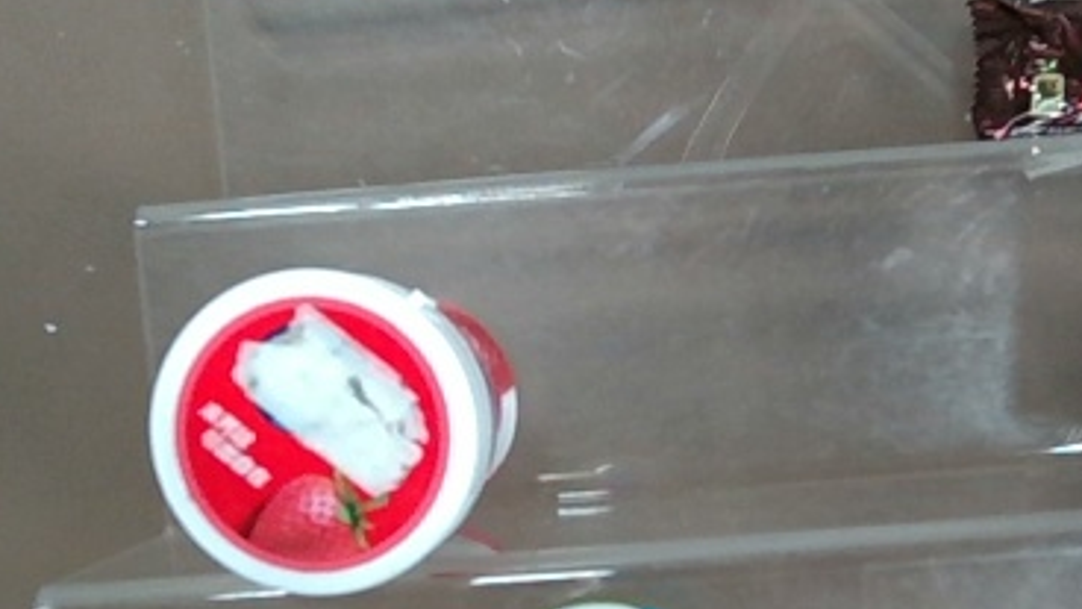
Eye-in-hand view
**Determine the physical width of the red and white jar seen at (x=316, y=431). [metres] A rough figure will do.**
0.06

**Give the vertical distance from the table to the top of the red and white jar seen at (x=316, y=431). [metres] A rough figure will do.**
0.17

